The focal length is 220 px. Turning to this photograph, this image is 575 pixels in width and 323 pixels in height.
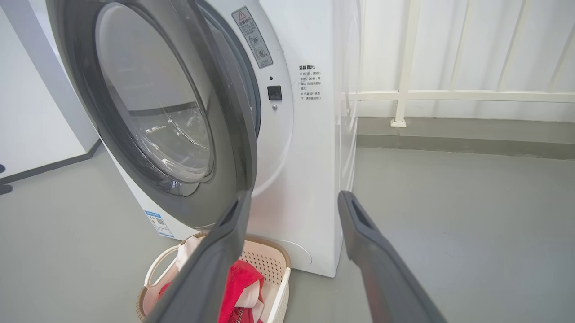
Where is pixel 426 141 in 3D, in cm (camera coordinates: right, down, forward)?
(63.0, -9.4, 97.5)

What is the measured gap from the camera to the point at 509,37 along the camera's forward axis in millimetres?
795

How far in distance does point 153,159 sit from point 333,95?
39.2cm

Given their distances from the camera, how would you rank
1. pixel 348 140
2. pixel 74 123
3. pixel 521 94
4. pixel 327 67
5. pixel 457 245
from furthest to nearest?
1. pixel 74 123
2. pixel 521 94
3. pixel 457 245
4. pixel 348 140
5. pixel 327 67

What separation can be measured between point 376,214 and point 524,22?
91.6cm

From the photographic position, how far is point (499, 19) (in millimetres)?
779

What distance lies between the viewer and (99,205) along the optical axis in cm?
93.2

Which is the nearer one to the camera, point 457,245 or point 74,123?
point 457,245

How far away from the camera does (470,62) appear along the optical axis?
34.73 inches

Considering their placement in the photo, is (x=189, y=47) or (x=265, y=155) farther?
(x=265, y=155)

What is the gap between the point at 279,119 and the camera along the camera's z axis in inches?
14.03

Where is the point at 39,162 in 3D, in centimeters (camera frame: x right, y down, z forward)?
(-163.5, -0.4, 137.4)

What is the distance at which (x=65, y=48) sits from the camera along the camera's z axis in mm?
363

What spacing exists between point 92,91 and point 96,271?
0.54m

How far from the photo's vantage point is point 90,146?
1415mm

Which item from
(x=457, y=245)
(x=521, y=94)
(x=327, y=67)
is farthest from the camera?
(x=521, y=94)

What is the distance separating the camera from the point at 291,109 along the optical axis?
0.34 meters

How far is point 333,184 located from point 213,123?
219mm

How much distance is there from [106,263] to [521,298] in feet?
3.53

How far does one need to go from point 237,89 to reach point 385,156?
942mm

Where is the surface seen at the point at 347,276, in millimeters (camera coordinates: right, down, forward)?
(149, 277, 529)

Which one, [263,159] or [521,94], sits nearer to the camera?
[263,159]

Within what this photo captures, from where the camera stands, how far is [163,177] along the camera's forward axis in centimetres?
46.1
